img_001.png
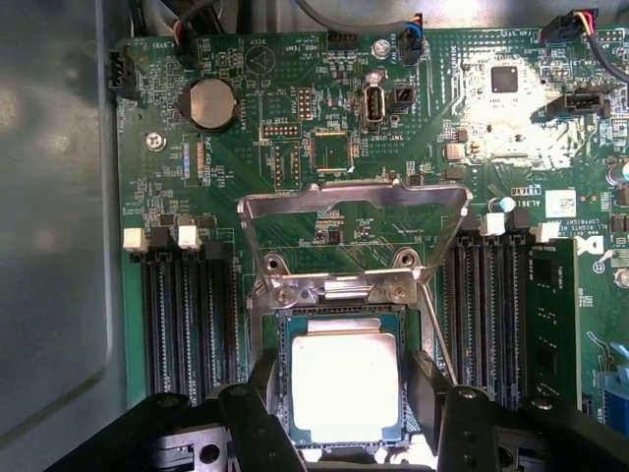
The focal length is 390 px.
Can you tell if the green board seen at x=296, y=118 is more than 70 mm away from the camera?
Yes
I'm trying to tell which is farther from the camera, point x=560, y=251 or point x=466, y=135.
point x=466, y=135
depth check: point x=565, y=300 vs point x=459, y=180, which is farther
point x=459, y=180
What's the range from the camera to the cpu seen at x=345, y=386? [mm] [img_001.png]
153
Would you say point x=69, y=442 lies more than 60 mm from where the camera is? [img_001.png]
Yes
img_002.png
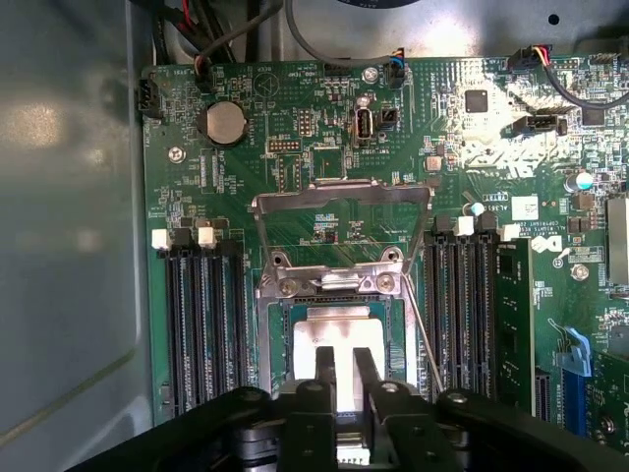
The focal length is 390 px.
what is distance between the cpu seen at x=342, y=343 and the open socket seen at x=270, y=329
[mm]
35
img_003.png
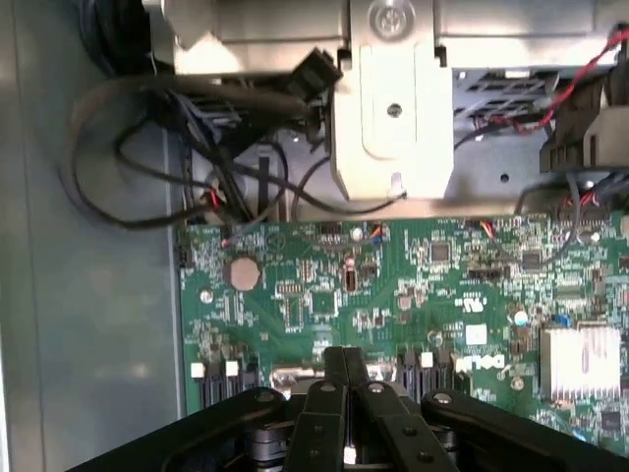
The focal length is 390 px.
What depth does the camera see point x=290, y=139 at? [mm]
251
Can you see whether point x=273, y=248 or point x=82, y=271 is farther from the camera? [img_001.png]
point x=273, y=248
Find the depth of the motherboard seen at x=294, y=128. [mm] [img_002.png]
188
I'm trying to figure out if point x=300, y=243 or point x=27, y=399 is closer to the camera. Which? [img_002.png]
point x=27, y=399
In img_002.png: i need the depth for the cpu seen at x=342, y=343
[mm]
180
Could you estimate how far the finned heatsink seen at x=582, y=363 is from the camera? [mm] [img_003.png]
236
